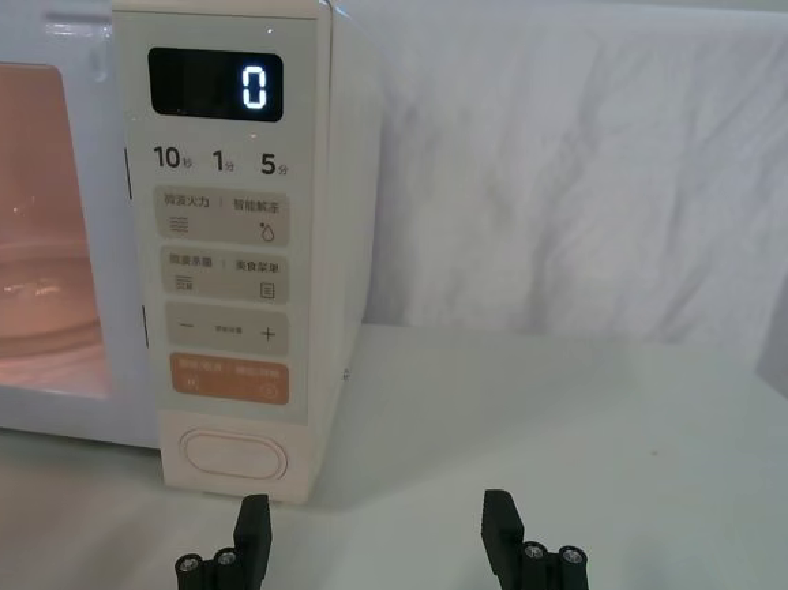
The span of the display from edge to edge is 24 mm.
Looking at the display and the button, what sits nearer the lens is the display.
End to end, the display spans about 52 mm.
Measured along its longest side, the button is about 57 mm.
